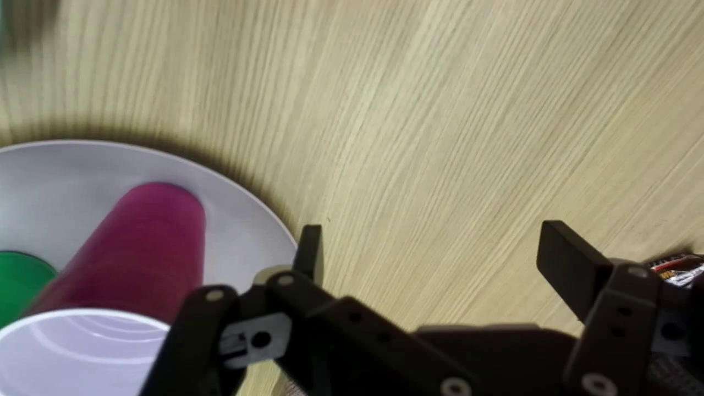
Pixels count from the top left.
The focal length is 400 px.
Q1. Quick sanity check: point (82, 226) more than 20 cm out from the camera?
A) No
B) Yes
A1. B

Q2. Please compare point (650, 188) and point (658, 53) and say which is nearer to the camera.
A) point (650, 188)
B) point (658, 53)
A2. B

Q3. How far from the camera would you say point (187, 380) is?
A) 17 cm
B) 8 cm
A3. B

